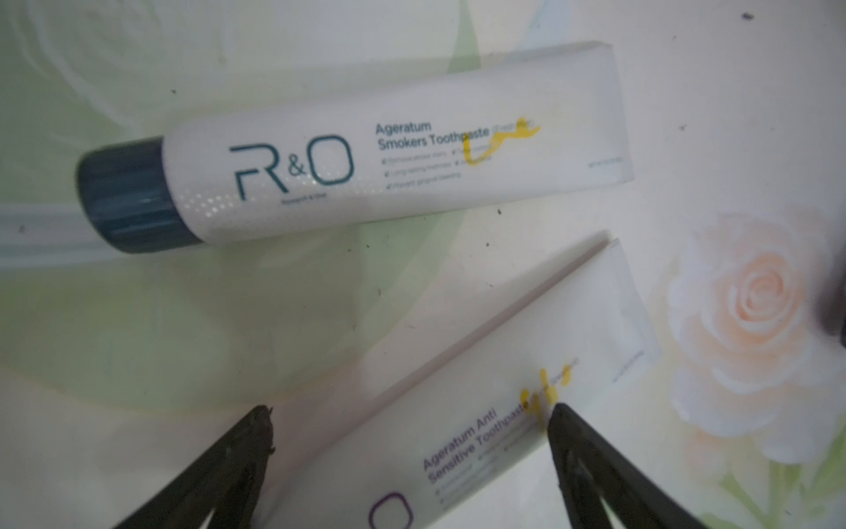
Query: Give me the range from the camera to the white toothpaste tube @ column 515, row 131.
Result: 95 mm
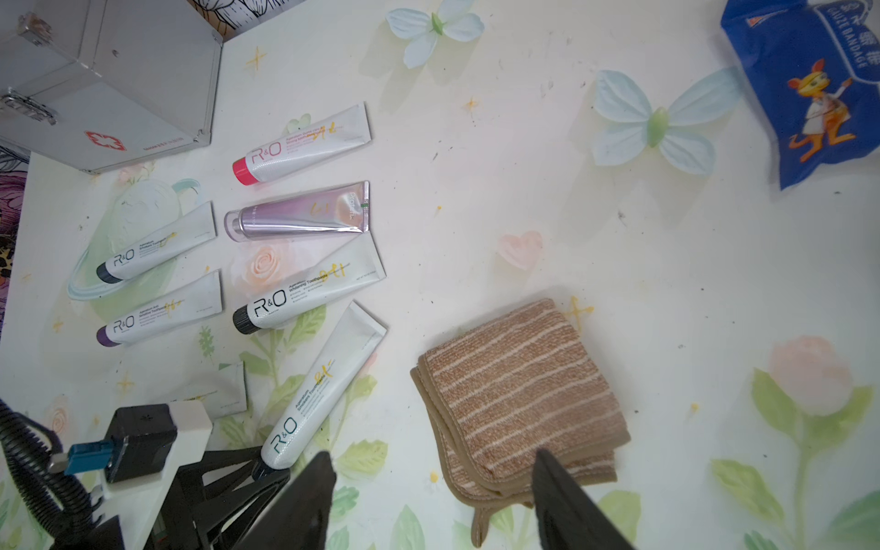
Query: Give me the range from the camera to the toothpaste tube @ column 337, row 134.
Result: 345 mm
